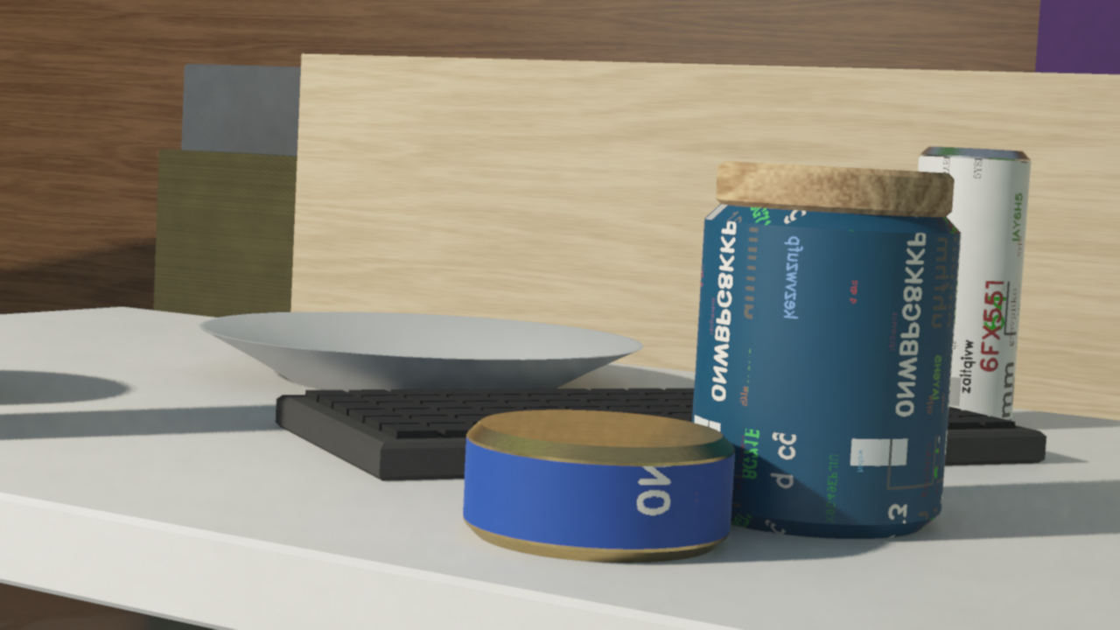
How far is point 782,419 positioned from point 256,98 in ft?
9.43

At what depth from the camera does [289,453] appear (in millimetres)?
728

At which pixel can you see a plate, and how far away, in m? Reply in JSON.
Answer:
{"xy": [418, 343], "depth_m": 1.056}

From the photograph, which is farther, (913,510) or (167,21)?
(167,21)

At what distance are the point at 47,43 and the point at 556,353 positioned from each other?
284.4 cm

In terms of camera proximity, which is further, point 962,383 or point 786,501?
point 962,383

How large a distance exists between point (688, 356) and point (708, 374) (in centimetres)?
68.1

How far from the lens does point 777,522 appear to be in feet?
2.02

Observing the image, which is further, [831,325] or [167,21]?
[167,21]

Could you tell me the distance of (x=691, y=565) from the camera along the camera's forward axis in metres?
0.56

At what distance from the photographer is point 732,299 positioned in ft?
2.04

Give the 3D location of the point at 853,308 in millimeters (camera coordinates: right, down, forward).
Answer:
(94, -2, 605)

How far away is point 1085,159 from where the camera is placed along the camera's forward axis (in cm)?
117.3

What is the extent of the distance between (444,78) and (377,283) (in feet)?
0.54

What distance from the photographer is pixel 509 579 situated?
1.750ft

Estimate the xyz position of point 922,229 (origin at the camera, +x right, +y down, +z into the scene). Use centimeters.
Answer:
(11.8, -2.8, 61.2)

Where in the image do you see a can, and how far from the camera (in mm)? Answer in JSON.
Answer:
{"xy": [598, 486], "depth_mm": 557}

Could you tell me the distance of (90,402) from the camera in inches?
32.86

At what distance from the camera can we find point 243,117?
133.95 inches
